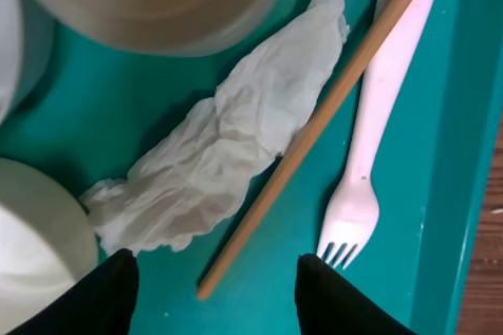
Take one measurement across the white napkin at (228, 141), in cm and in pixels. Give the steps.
Real span ≈ 14.6 cm
Edges: (106, 250), (344, 40)
Span in pixels = √((344 − 106)² + (250 − 40)²) = 317 px
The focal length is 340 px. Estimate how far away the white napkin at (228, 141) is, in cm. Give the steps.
Distance from the camera = focal length × real span / span in pixels = 340 × 14.6 / 317 = 15.7 cm
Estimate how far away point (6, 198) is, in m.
0.131
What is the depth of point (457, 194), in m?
0.156
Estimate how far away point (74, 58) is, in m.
0.151
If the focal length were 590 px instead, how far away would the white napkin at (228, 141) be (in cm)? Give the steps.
Distance from the camera = focal length × real span / span in pixels = 590 × 14.6 / 317 = 27.2 cm
